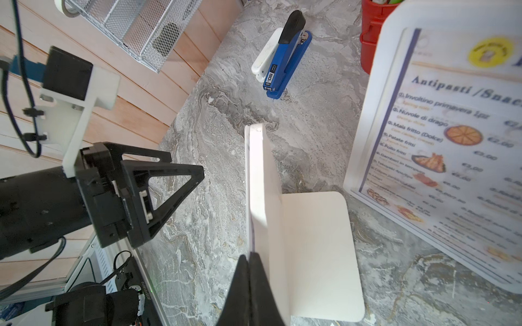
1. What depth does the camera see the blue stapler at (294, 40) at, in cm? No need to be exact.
About 36 centimetres.
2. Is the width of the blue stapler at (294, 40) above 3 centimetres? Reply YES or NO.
YES.
